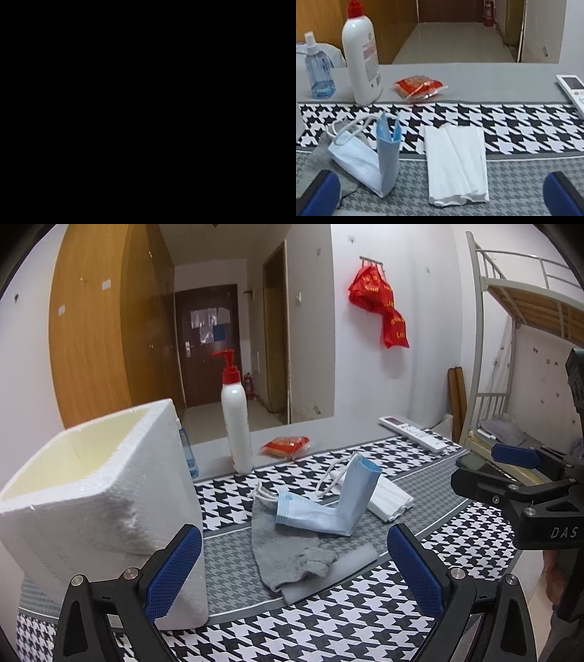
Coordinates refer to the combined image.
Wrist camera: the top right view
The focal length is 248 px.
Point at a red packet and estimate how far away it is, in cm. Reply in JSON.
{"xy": [418, 87], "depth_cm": 40.6}
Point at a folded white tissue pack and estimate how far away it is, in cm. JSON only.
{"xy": [457, 166], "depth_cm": 26.6}
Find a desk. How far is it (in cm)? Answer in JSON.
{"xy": [481, 85], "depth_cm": 45.7}
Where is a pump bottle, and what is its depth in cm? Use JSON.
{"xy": [360, 57], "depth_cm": 36.8}
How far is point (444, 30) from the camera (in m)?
3.46
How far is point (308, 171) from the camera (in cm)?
26.6
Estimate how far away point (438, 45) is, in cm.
292.8
